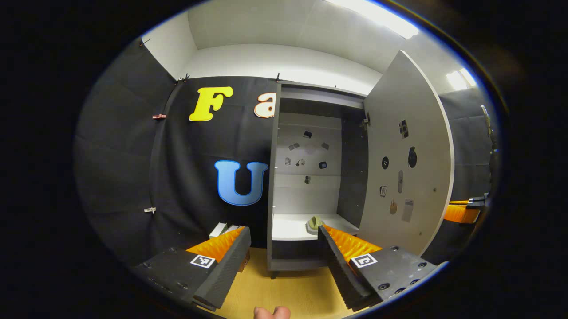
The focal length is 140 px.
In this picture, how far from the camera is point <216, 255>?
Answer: The depth is 3.1 in.
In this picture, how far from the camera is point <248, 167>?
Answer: The depth is 33.7 in.
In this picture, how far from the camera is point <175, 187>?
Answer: The depth is 28.3 in.
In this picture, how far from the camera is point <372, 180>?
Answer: The depth is 17.8 in.
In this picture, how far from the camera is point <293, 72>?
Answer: The depth is 37.7 in.
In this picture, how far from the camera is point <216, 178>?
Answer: The depth is 31.8 in.
